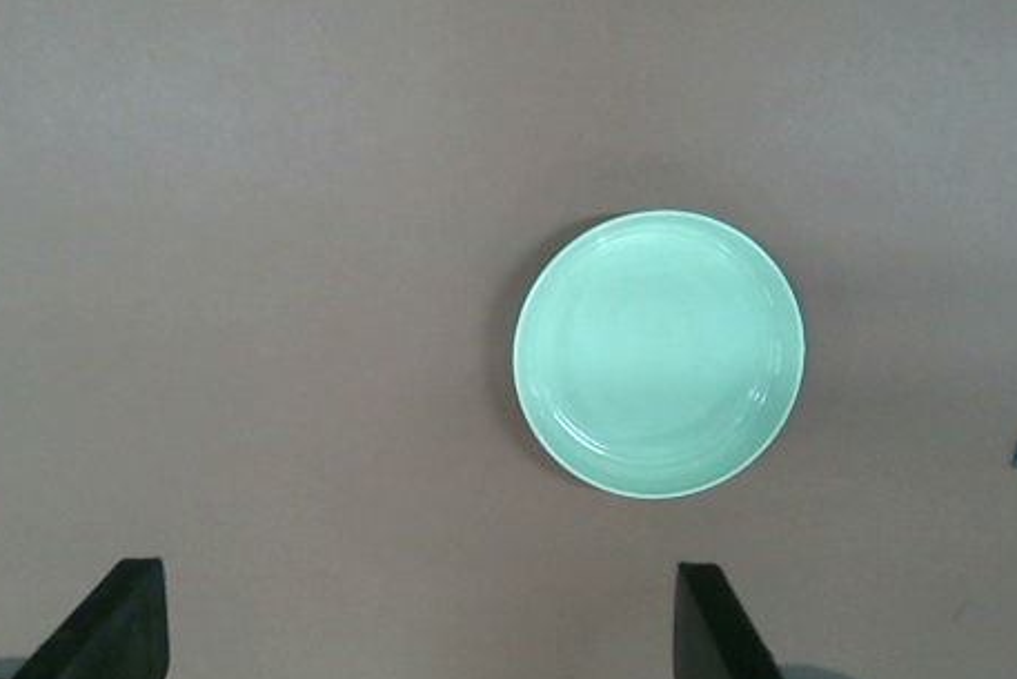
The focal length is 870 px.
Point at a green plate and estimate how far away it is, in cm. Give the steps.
Position in the image: (657, 355)
Edge pixels: (515, 355), (804, 355)
Apparent span = 804 - 515 = 289 px
True span ~ 19.8 cm
Distance = focal length * true span / apparent span = 870 * 19.8 / 289 = 59.6 cm
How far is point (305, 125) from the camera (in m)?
0.585
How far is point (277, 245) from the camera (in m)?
0.594
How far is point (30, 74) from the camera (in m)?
0.574
